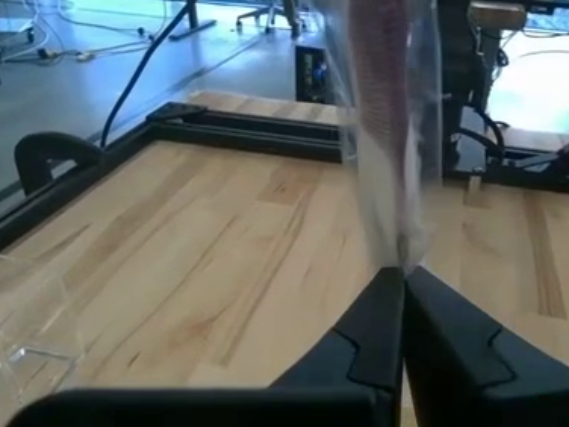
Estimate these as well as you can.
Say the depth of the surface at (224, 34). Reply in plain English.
The surface at (224, 34) appears at a camera distance of 169.2 inches.
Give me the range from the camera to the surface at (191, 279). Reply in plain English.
The estimated depth of the surface at (191, 279) from the camera is 16.8 inches.
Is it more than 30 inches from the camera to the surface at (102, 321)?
No.
